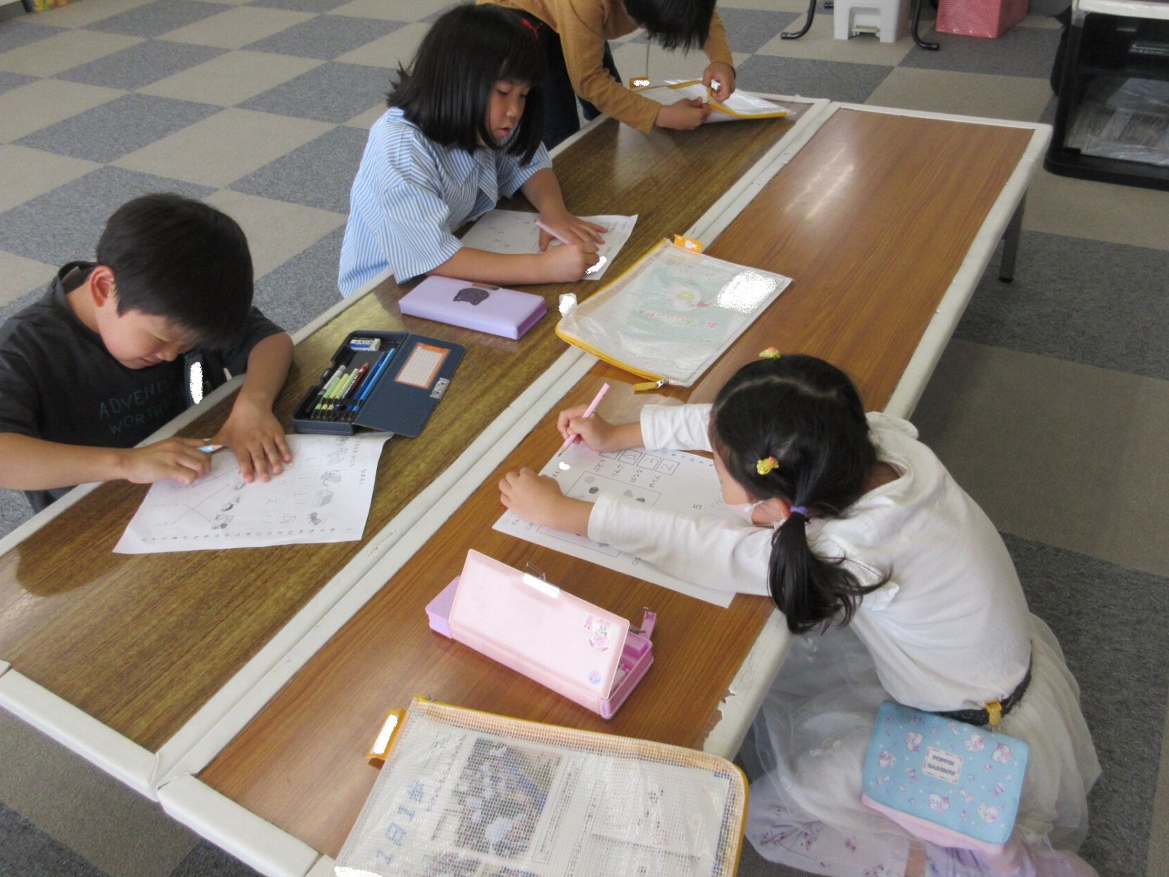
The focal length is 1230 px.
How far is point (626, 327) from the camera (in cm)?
163.8
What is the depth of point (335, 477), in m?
1.421
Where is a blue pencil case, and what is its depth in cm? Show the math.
Location: (945, 778)
Endpoints: (871, 744), (1018, 811)
Apparent size = √((1018 − 871)² + (811 − 744)²) = 162 px
Physical size ≈ 17.6 cm
Depth = focal length × physical size / apparent size = 1230 × 17.6 / 162 = 133.6 cm
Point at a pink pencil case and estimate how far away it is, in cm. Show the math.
Location: (544, 634)
Endpoints: (444, 588), (641, 677)
Apparent size = √((641 − 444)² + (677 − 588)²) = 216 px
Physical size ≈ 20.7 cm
Depth = focal length × physical size / apparent size = 1230 × 20.7 / 216 = 117.9 cm
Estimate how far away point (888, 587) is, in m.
1.291
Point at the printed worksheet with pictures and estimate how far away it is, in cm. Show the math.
Location: (638, 487)
Endpoints: (504, 513), (734, 519)
Apparent size = √((734 − 504)² + (519 − 513)²) = 230 px
Physical size ≈ 26.2 cm
Depth = focal length × physical size / apparent size = 1230 × 26.2 / 230 = 140.1 cm
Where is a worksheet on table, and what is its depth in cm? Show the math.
Location: (265, 505)
Endpoints: (118, 543), (375, 473)
Apparent size = √((375 − 118)² + (543 − 473)²) = 266 px
Physical size ≈ 30.1 cm
Depth = focal length × physical size / apparent size = 1230 × 30.1 / 266 = 139.2 cm
